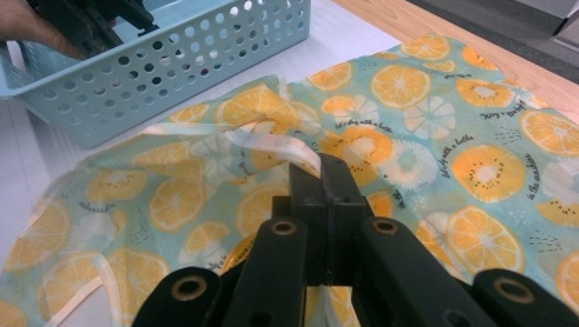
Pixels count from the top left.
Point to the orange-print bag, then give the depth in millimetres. (438,127), 257 mm
